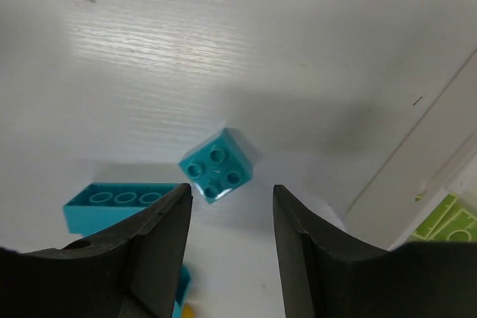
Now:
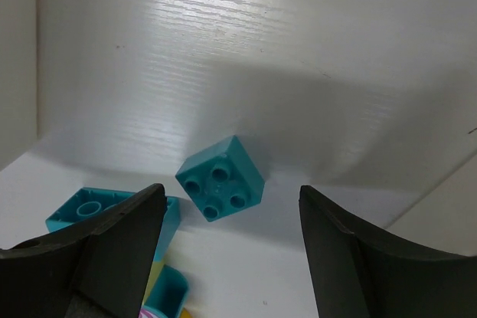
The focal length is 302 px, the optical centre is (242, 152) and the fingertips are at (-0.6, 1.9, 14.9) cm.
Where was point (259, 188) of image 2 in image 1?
[249, 168]
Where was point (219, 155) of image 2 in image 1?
[214, 143]
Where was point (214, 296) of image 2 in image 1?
[214, 286]
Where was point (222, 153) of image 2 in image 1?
[216, 142]
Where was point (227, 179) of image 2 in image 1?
[223, 160]
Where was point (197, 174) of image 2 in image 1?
[197, 159]
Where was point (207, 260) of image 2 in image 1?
[208, 247]
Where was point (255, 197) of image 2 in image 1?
[247, 174]
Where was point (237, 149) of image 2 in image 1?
[228, 138]
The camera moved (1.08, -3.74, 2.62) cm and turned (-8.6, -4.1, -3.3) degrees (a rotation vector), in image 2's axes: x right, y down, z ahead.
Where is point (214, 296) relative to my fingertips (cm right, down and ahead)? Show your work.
In image 1: (214, 286)
Lens distortion: small
Without the rotation = (214, 286) rotated by (8.6, 4.1, 3.3) degrees = (231, 233)
Disparity in y = 233 - 296 = -63 px
Pixels from centre = 233 - 152 = 81 px
Depth = (focal length * move down - pixels from centre * move ahead) / disparity = (302 * (-3.74) - 81 * 2.62) / (-63) = (-1129.48 - 212.22) / (-63) = -1341.7 / (-63) = 21.3 cm
Right of the camera = (x - centre x) * depth / focal length = (214 - 242) * 21.3 / 302 = -2.0 cm
Down from the camera = (y - centre y) * depth / focal length = (296 - 152) * 21.3 / 302 = 10.2 cm
From the fingertips = (right, down, depth) - fingertips = (-2.0, 10.2, 21.3) - (-0.6, 1.9, 14.9) = (-1.4, 8.3, 6.4) cm
Is that point where the fingertips would close? no
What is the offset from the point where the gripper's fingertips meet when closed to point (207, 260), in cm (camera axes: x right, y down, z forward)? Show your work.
In image 1: (208, 247)
Lens distortion: small
Without the rotation = (208, 247) rotated by (8.6, 4.1, 3.3) degrees = (227, 197)
Disparity in y = 197 - 260 = -63 px
Pixels from centre = 197 - 152 = 45 px
Depth = (focal length * move down - pixels from centre * move ahead) / disparity = (302 * (-3.74) - 45 * 2.62) / (-63) = (-1129.48 - 117.9) / (-63) = -1247.38 / (-63) = 19.8 cm
Right of the camera = (x - centre x) * depth / focal length = (207 - 242) * 19.8 / 302 = -2.3 cm
Down from the camera = (y - centre y) * depth / focal length = (260 - 152) * 19.8 / 302 = 7.1 cm
From the fingertips = (right, down, depth) - fingertips = (-2.3, 7.1, 19.8) - (-0.6, 1.9, 14.9) = (-1.7, 5.2, 4.9) cm
Is that point where the fingertips would close? no
